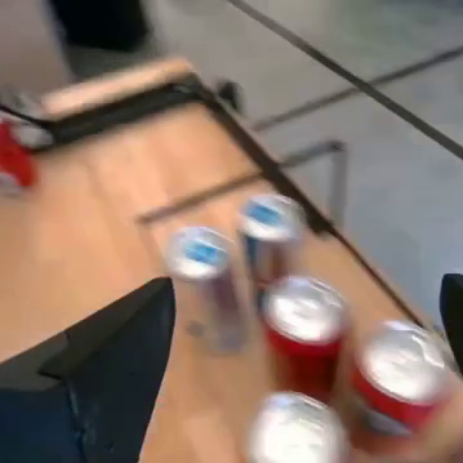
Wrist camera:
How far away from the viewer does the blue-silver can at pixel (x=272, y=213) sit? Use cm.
34.6cm
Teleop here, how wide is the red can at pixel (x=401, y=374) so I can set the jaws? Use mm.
61mm
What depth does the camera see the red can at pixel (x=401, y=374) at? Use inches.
10.4in
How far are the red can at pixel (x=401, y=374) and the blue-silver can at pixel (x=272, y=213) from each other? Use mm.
156mm
